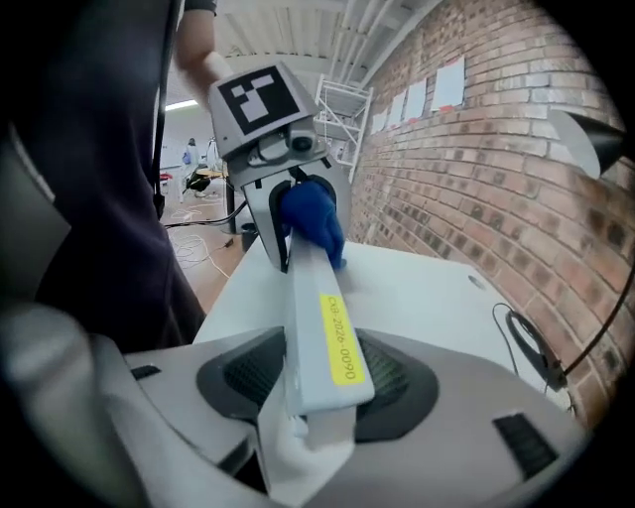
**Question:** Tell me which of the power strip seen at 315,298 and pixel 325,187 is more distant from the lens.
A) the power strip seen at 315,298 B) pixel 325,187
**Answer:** B)

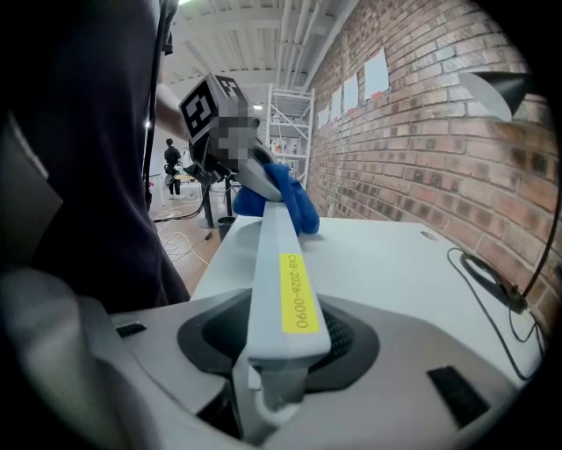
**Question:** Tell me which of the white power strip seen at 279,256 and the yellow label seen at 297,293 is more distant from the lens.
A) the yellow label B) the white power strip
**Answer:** B)

